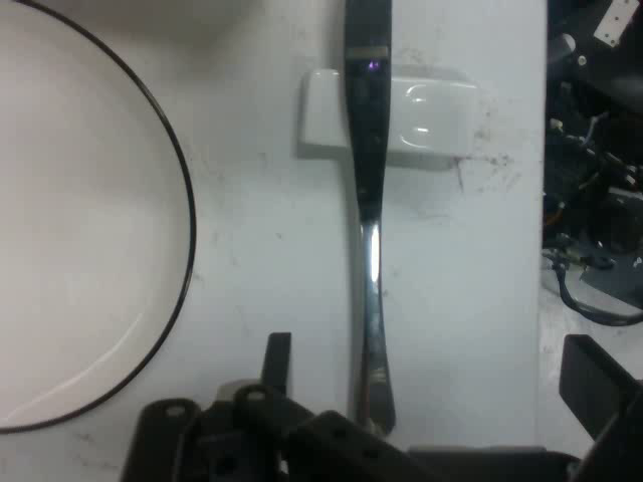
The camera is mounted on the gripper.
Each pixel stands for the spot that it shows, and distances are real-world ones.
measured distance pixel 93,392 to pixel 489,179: 8 inches
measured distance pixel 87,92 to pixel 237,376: 5 inches
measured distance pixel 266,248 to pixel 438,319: 3 inches
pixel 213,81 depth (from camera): 10 inches
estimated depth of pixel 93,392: 11 inches
